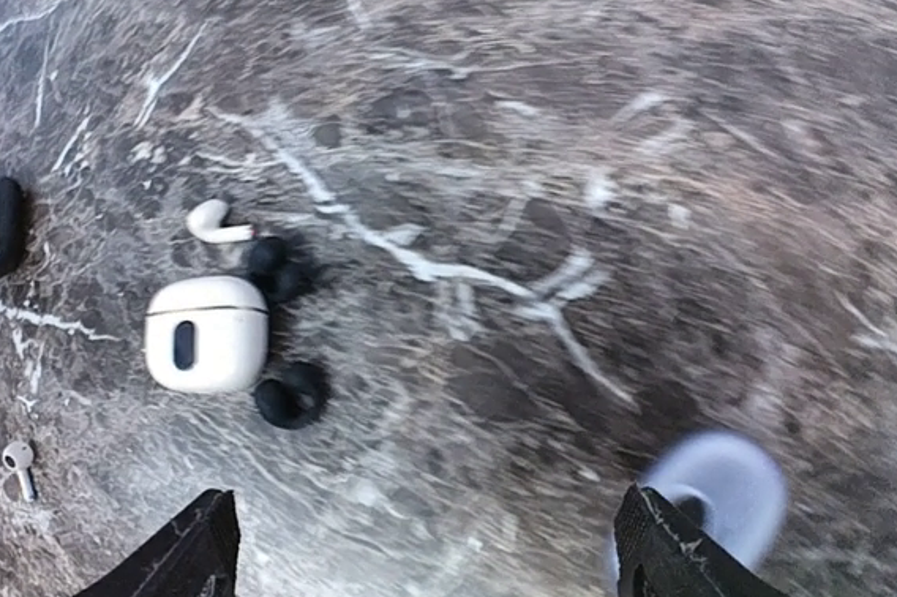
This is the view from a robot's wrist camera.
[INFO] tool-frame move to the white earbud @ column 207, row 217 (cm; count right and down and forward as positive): [-9, -1, 14]
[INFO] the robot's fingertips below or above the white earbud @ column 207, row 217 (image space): below
